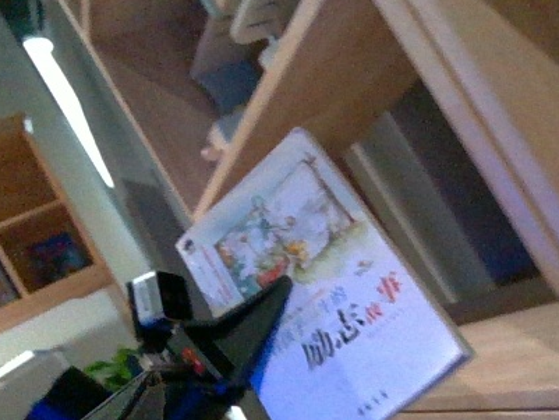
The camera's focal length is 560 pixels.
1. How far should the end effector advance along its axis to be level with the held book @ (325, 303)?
around 24 centimetres
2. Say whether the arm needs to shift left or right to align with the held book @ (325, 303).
left
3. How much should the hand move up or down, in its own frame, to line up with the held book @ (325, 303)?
14 centimetres down
